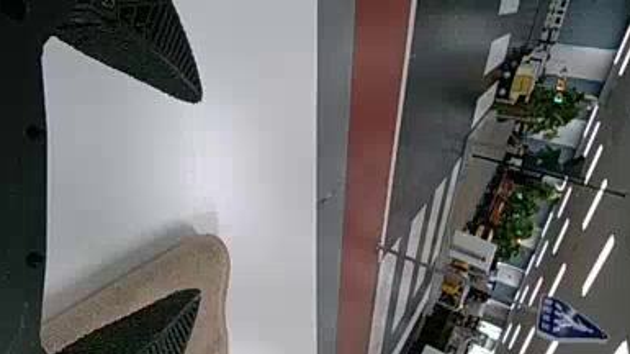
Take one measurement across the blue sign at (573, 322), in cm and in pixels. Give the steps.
Real size ≈ 49.2 cm
Endpoints: (539, 316), (600, 328)
Size in pixels = √((600 - 539)² + (328 - 316)²) = 62 px
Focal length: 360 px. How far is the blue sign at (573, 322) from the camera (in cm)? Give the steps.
Depth = focal length · real size / size in pixels = 360 · 49.2 / 62 = 285.7 cm
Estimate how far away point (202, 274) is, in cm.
35.7
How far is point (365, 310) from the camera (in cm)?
407.2
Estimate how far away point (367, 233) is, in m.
3.313
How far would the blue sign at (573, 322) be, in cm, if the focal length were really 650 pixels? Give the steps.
Depth = focal length · real size / size in pixels = 650 · 49.2 / 62 = 515.8 cm
